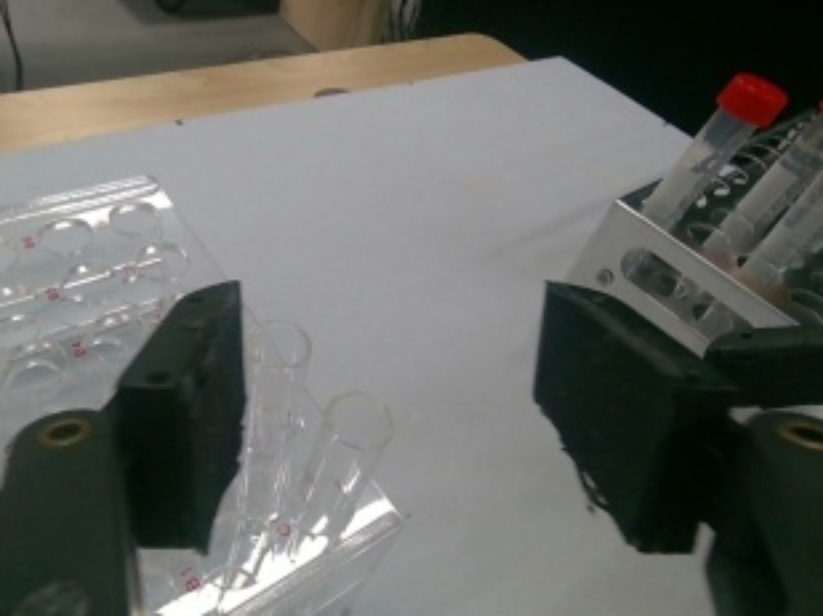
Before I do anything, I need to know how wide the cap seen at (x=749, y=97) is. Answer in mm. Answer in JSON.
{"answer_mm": 15}
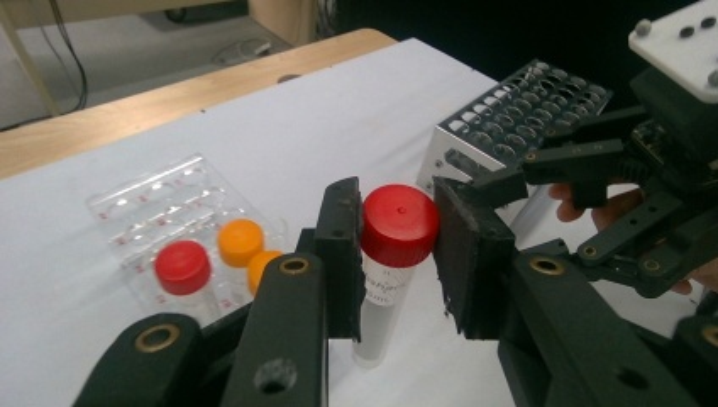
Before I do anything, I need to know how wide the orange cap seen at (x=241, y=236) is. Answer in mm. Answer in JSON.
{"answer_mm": 21}
